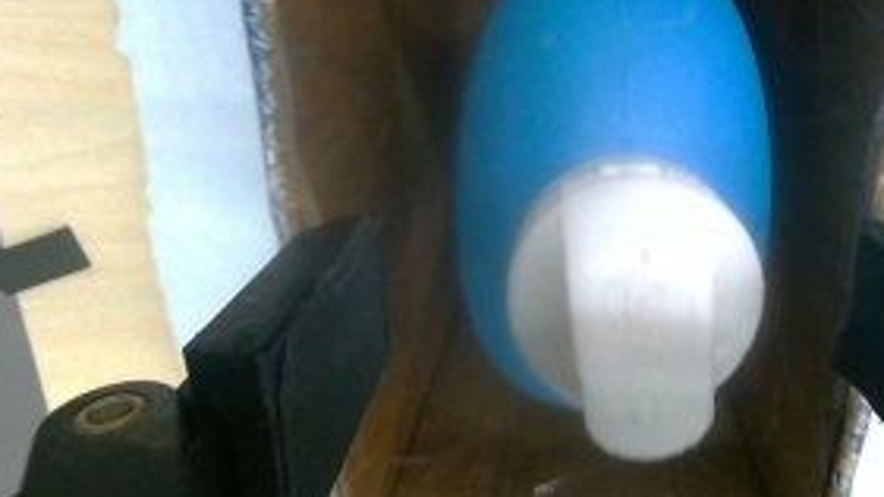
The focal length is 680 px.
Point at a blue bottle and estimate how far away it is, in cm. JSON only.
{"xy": [618, 102], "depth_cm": 10.0}
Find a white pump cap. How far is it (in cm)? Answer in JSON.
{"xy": [637, 306], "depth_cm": 7.8}
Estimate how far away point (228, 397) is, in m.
0.064
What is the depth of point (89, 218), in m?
0.297
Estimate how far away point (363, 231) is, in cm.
9.2
